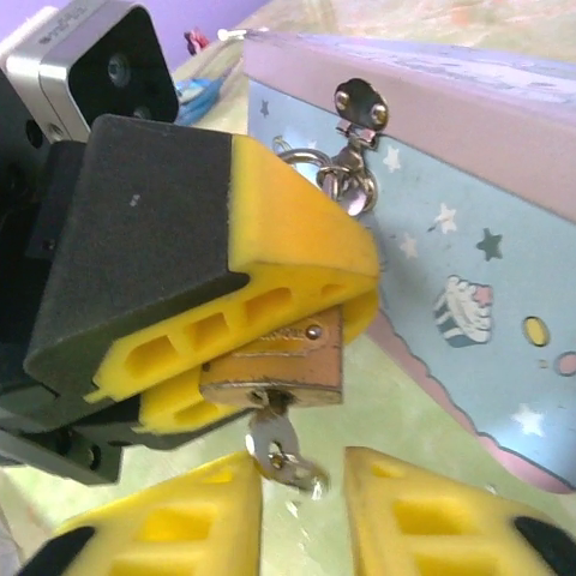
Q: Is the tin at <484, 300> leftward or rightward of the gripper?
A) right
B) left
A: A)
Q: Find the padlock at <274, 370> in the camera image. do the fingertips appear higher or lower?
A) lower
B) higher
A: A)
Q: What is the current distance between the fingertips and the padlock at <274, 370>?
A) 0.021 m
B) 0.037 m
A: A)
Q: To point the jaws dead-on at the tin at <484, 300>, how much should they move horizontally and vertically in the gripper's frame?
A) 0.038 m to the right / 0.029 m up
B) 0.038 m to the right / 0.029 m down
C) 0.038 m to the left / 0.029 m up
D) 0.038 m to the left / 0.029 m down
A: A)
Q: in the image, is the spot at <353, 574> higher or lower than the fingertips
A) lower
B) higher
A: A)
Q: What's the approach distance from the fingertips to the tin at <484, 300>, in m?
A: 0.019 m.
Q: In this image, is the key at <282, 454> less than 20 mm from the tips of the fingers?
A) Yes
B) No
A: A)
